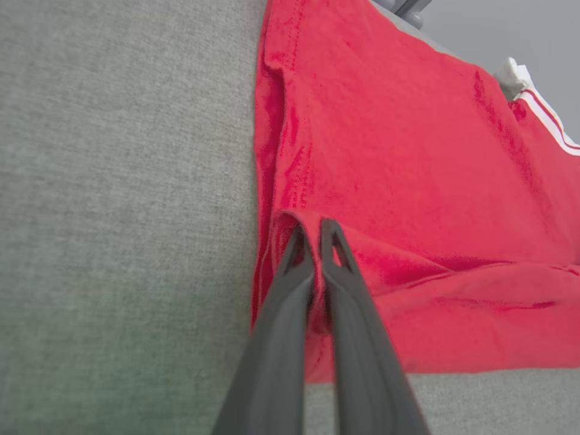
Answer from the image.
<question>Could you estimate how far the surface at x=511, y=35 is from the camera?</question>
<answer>roughly 48.9cm</answer>
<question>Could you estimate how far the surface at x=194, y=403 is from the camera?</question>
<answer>roughly 9.6cm</answer>
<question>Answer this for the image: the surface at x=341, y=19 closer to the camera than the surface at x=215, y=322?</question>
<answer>nope</answer>
